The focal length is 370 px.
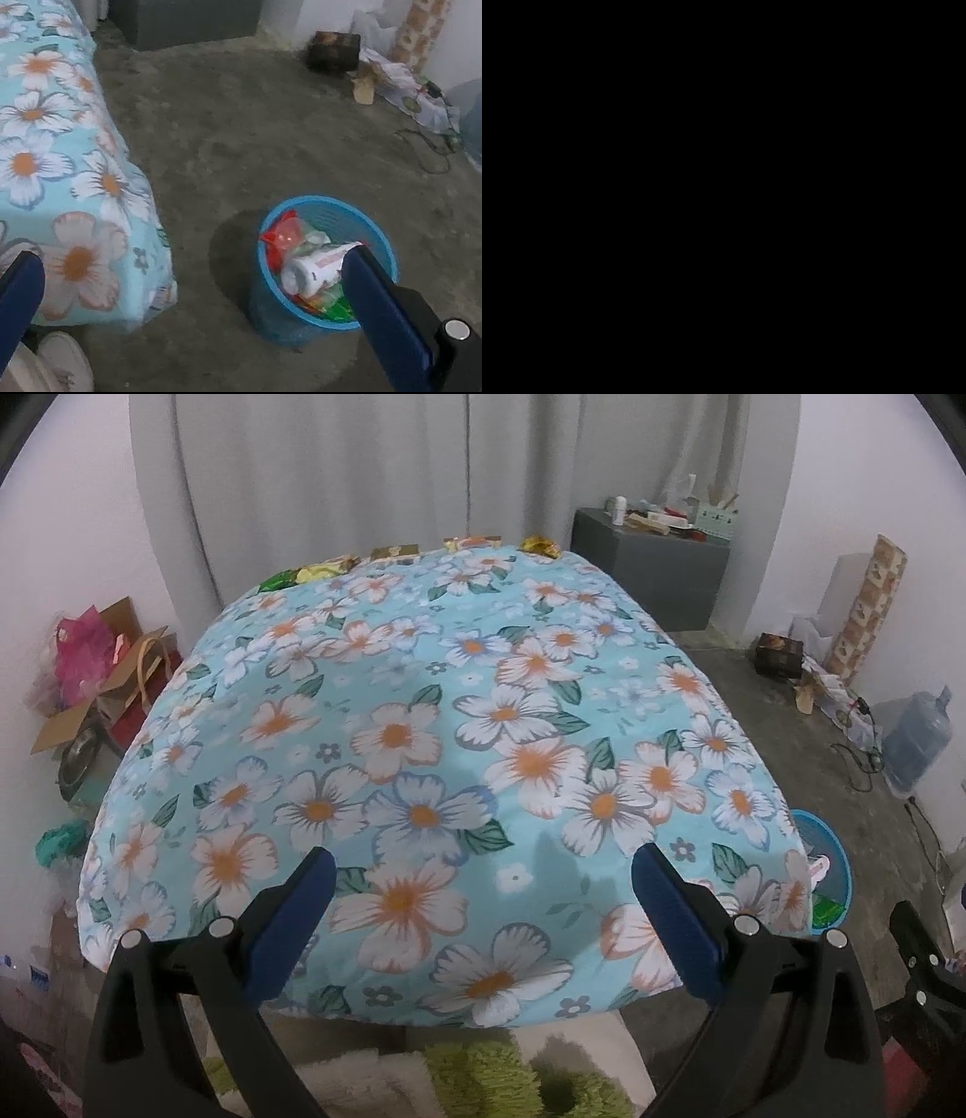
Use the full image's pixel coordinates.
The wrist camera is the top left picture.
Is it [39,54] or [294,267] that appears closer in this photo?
[39,54]

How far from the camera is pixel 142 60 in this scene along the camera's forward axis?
3.939 feet

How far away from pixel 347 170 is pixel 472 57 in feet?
2.89

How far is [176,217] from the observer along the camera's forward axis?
32.39 inches

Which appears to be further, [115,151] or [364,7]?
[364,7]

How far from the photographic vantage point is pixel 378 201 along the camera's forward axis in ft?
3.33

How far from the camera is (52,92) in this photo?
0.27 meters

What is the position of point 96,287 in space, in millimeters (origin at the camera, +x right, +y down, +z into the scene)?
(-83, 55, 202)

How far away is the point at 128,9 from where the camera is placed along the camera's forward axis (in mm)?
1167

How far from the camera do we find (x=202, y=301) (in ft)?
2.34

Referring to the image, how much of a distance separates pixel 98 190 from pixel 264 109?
3.268 ft

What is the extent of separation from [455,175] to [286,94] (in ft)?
2.32

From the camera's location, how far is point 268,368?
0.66m

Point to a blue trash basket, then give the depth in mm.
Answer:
(325, 271), 536 mm

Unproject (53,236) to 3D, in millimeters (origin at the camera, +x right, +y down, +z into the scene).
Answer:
(-106, 26, 192)

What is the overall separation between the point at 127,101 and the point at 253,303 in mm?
706

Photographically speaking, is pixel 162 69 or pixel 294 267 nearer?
pixel 294 267

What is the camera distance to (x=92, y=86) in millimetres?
305
